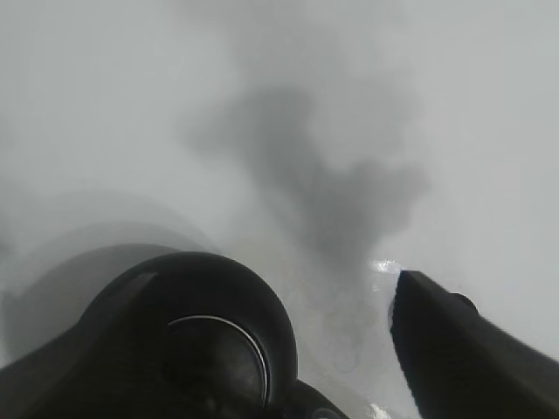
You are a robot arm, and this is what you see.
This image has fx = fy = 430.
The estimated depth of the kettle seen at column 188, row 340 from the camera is 23.8 centimetres.
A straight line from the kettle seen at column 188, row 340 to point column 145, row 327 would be 14.6 centimetres long.
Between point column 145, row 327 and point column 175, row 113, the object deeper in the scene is point column 175, row 113.
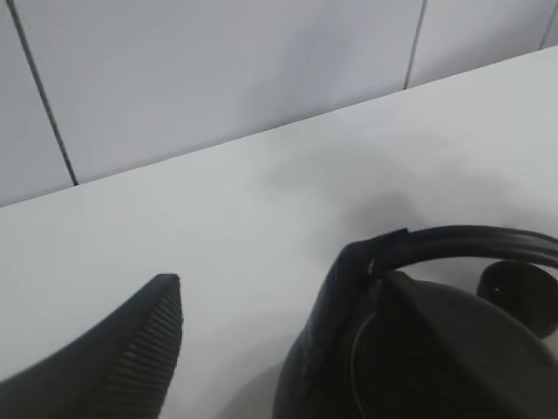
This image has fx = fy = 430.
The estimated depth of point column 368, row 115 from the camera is 51.1 centimetres.
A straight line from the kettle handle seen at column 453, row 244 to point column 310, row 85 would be 39.7 centimetres long.
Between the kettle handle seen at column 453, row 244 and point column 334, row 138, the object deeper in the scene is point column 334, row 138.
